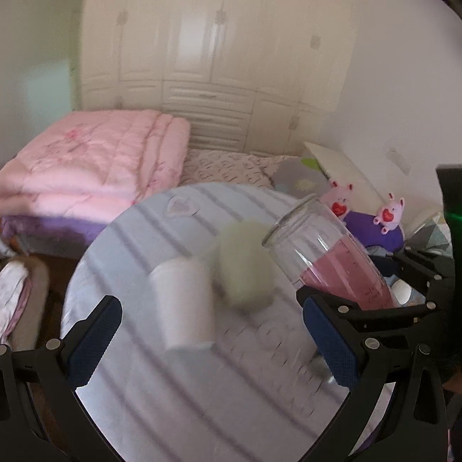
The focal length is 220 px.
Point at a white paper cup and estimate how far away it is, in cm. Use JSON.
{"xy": [184, 302], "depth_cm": 22.1}
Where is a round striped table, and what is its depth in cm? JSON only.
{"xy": [152, 397], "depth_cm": 18.3}
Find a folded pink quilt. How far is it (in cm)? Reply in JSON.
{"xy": [87, 164], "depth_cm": 74.7}
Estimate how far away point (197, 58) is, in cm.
133.0
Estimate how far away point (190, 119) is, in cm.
172.1
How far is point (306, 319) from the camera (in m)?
0.10
